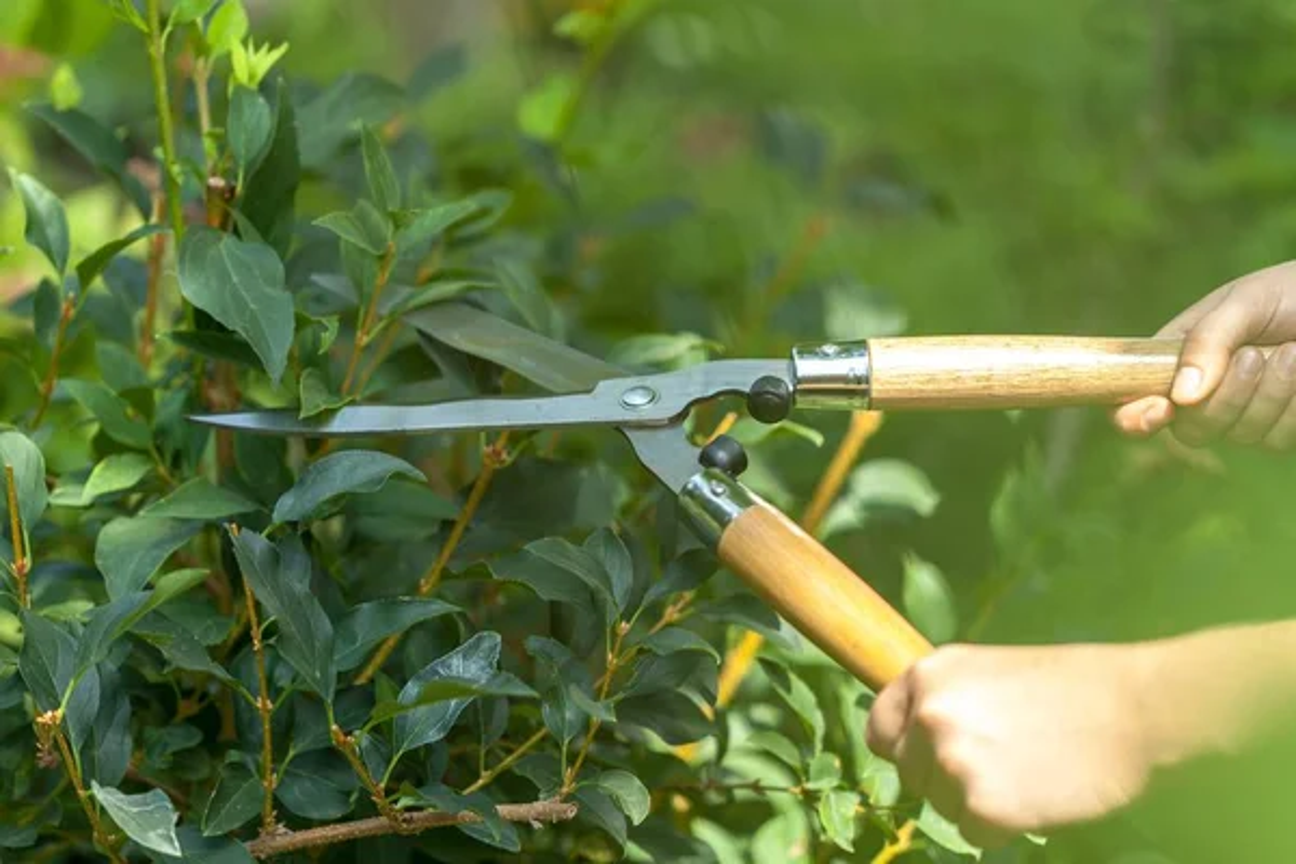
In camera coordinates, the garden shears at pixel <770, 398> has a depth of 110.0 centimeters.
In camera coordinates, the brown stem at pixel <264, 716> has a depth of 104.7 centimeters.
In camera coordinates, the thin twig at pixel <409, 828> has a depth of 105.0 centimeters.
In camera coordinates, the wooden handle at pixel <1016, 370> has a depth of 109.1 centimeters.
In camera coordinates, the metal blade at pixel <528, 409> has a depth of 110.8 centimeters.
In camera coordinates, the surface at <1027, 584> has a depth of 135.2 centimeters.
